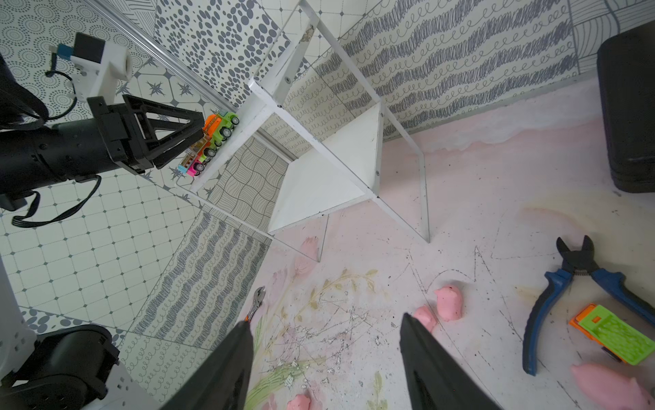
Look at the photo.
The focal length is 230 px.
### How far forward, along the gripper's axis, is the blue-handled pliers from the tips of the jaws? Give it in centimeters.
13.3 cm

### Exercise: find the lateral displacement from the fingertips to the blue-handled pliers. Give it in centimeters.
right: 27.5 cm

